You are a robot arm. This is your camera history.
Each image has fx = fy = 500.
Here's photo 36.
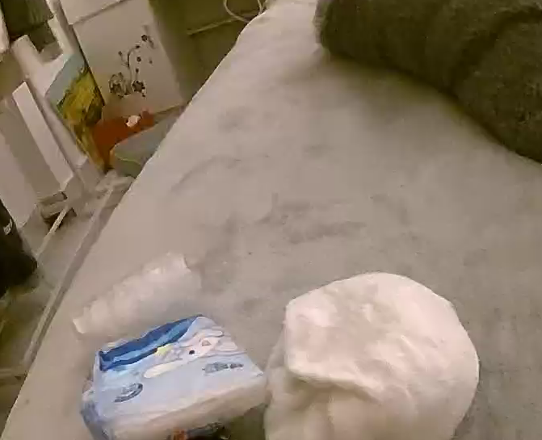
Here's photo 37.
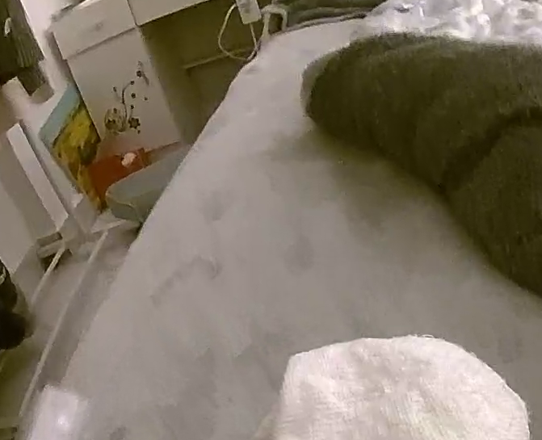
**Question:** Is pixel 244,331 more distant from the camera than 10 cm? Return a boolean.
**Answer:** True

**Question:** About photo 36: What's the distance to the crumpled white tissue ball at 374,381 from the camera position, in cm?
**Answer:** 12.7 cm.

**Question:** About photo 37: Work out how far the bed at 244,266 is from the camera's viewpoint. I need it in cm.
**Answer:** 33.2 cm.

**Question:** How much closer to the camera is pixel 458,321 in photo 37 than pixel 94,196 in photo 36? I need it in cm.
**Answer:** 125.0 cm.

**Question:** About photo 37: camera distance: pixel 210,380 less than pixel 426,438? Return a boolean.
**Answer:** False

